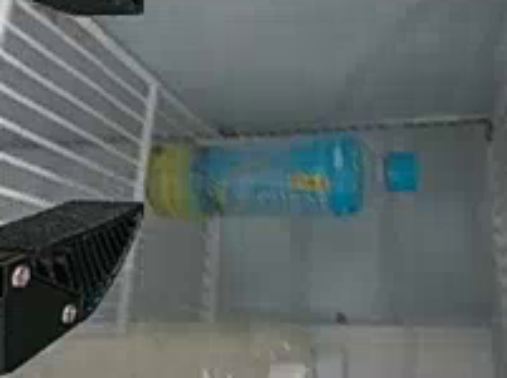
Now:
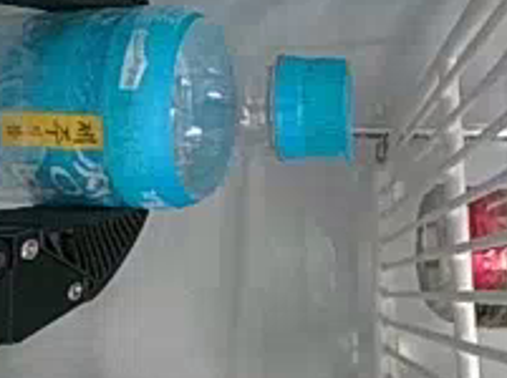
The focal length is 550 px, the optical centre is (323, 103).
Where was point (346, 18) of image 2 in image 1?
[446, 41]
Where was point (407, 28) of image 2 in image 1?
[486, 43]
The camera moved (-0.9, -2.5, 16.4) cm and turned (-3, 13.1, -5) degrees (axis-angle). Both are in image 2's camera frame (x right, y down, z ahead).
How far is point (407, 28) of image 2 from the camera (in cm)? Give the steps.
In image 1: (486, 43)
Lens distortion: small
Corrected for the turn = (486, 43) rotated by (3, -13.1, 5) degrees = (362, 25)
Shift in x = 362 - 407 = -45 px
Pixels from centre = 362 - 323 = 39 px
Depth = (focal length · move right - pixels from centre · move ahead) / shift = (550 · (-0.9) - 39 · 16.4) / (-45) = (-495 - 639.6) / (-45) = -1134.6 / (-45) = 25.2 cm
